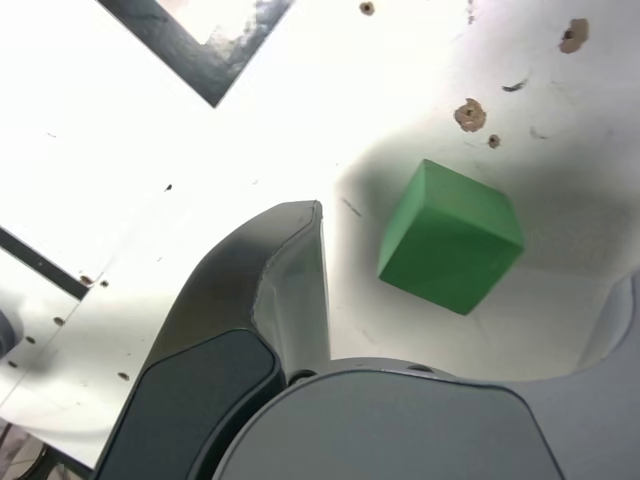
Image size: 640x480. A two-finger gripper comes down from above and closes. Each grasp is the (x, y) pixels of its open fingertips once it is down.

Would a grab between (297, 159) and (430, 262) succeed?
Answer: No

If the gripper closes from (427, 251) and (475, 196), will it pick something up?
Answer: No

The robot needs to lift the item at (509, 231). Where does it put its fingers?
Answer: [[362, 243], [538, 195]]

